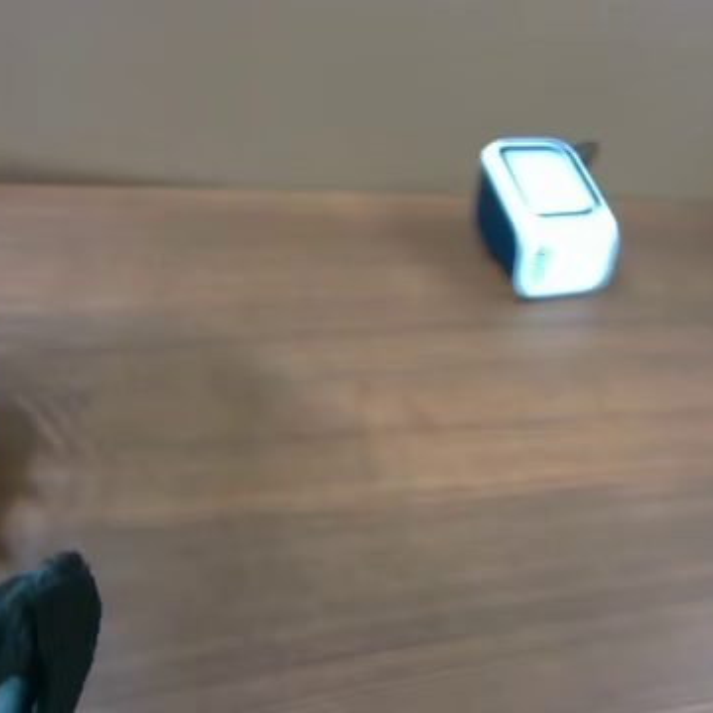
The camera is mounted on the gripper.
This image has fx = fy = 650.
If the photo were rotated a quarter turn counterclockwise, would the white barcode scanner end up nearer the bottom or top?
A. top
B. bottom
=> A. top
If the arm jogs its gripper a bit to the left in the camera image, does that move it away from or toward the white barcode scanner?
A. away from
B. toward
=> A. away from
